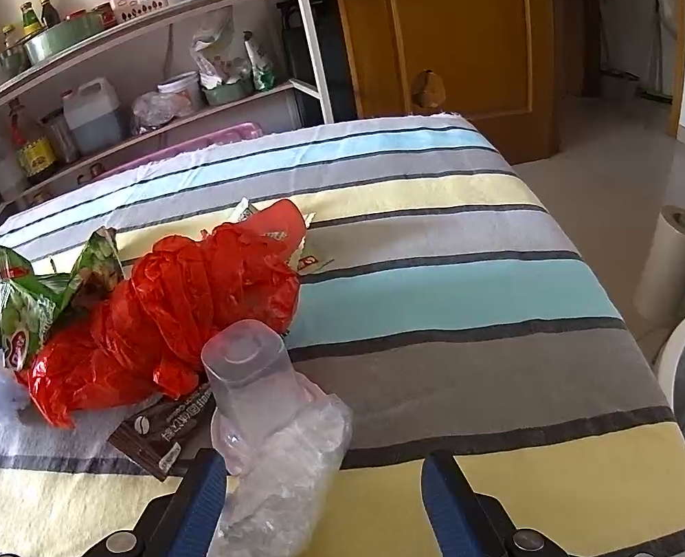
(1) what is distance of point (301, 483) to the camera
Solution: Point (301, 483) has a depth from the camera of 0.112 metres.
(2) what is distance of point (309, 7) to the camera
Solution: Point (309, 7) has a depth from the camera of 0.845 metres.
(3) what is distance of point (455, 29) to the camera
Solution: Point (455, 29) has a depth from the camera of 1.087 metres.
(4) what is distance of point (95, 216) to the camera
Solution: Point (95, 216) has a depth from the camera of 0.352 metres.
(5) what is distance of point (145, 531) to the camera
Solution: Point (145, 531) has a depth from the camera of 0.069 metres.
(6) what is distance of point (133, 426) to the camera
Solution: Point (133, 426) has a depth from the camera of 0.139 metres.
